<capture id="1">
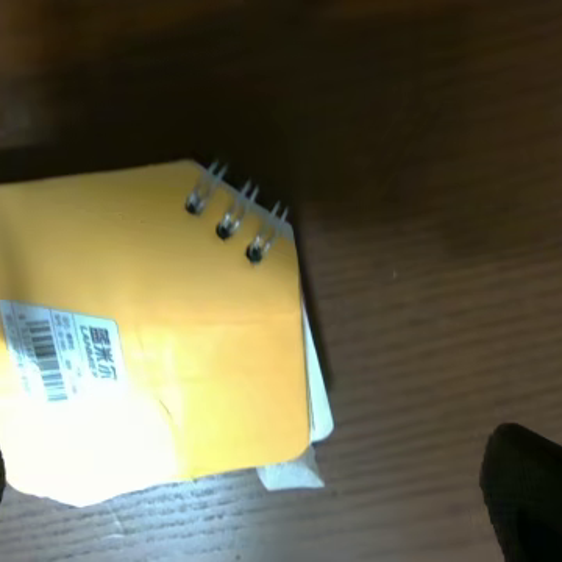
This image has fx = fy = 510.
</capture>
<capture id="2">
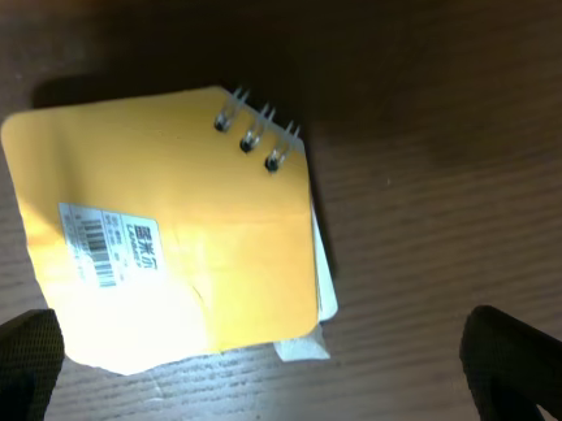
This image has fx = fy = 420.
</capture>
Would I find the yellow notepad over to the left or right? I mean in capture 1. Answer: left
